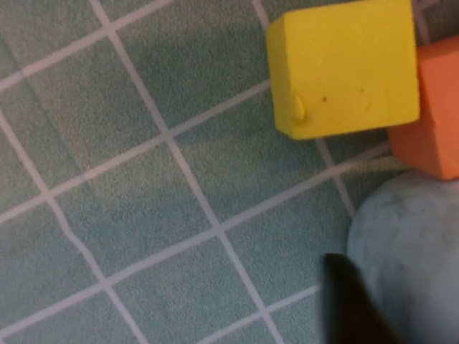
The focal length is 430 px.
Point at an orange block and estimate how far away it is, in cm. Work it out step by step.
Location: (431, 115)
Edge pixels: (423, 46), (423, 170)
Apparent size = 170 − 46 = 124 px
Actual size ≈ 3.6 cm
Depth = focal length × actual size ÷ apparent size = 430 × 3.6 ÷ 124 = 12.5 cm
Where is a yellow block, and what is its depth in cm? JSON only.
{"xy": [343, 67], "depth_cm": 11.7}
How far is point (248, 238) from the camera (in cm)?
16.2
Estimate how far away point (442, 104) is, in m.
0.120
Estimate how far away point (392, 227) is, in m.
0.123
